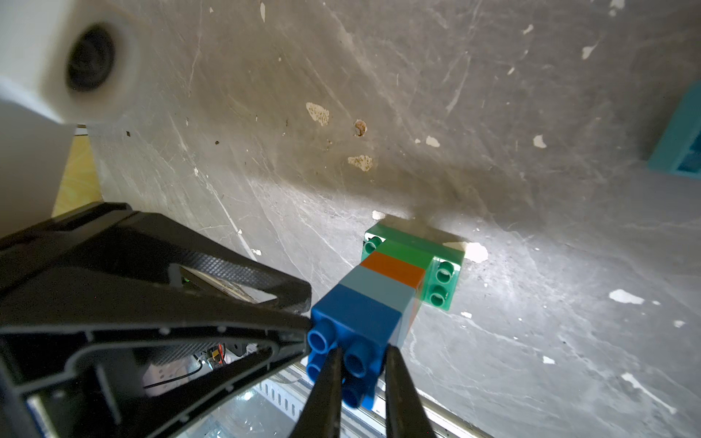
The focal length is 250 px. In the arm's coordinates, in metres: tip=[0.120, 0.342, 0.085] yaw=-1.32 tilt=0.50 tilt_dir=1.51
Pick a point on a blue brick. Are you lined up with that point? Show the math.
Blue brick: at (356, 324)
Spot straight below the gripper: (359, 360)
Offset right in the picture: about -0.001 m
Offset up in the picture: about 0.015 m
Picture right, in the arm's axes = (cos(yaw), sin(yaw)) = (cos(-1.32), sin(-1.32)) = (0.248, -0.969)
Picture up, in the arm's axes = (-sin(yaw), cos(yaw)) = (0.969, 0.248)
Move = offset right * picture right + offset up * picture up = -0.001 * (0.248, -0.969) + 0.015 * (0.969, 0.248) = (0.014, 0.005) m
Target = tip + move = (0.120, 0.342) + (0.014, 0.005) = (0.134, 0.347) m
Distance to move = sqrt(0.014^2 + 0.005^2) = 0.015 m
Lined up (within 0.02 m)? 0.015 < 0.02, so yes
